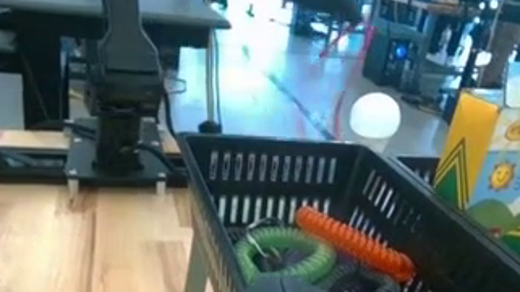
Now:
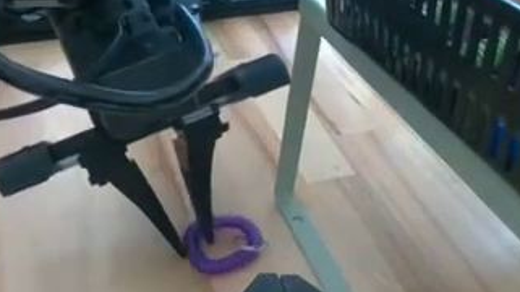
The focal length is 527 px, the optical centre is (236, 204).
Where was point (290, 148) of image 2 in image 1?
out of view
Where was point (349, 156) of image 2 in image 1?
out of view
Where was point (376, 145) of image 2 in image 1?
out of view
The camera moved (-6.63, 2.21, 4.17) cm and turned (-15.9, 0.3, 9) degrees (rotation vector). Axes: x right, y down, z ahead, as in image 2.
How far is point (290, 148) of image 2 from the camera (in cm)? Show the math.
Same point in image 1: out of view, so can't triangulate
Depth ≈ 35.4 cm
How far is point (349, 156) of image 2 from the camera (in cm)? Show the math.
Same point in image 1: out of view, so can't triangulate
Depth ≈ 42.5 cm
